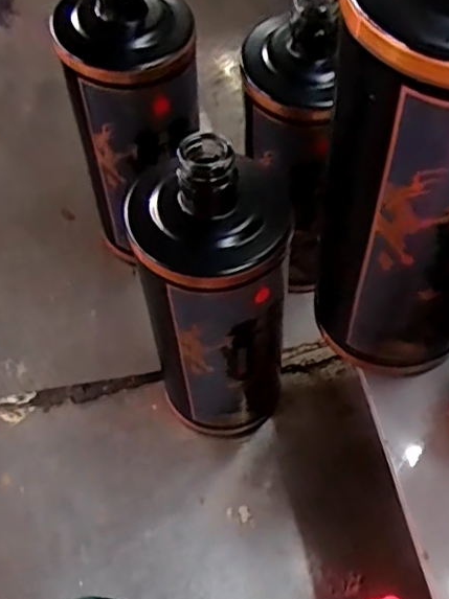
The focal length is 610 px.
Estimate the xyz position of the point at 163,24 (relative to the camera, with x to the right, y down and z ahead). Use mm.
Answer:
(-32, -150, 391)

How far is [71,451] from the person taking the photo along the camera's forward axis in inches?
16.07

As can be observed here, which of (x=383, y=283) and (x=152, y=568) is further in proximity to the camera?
(x=152, y=568)

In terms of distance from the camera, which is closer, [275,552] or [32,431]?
[275,552]

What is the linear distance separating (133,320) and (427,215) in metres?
0.299

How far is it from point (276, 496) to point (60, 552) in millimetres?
139

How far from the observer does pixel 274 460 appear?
0.398m

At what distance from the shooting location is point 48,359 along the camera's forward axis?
1.493 feet

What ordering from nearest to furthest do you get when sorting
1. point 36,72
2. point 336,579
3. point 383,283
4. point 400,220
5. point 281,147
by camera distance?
point 400,220 < point 383,283 < point 336,579 < point 281,147 < point 36,72

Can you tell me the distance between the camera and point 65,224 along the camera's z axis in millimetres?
531

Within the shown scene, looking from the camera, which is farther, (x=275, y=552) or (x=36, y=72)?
(x=36, y=72)

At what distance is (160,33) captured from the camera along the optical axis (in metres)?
0.386

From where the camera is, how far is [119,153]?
1.364 feet

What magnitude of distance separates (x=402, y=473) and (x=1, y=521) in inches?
10.18

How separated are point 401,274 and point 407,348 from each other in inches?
2.19

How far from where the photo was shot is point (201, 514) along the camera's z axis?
1.245ft

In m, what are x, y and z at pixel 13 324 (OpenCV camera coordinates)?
(-0.153, 0.023, 0.470)

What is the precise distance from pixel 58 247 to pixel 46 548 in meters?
0.246

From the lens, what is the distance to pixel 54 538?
370 millimetres

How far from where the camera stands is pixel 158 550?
364mm

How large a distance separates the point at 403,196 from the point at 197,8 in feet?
2.024

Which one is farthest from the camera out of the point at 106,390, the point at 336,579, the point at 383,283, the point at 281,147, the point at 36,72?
the point at 36,72

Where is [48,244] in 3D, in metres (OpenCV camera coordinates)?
(-0.137, -0.038, 0.521)
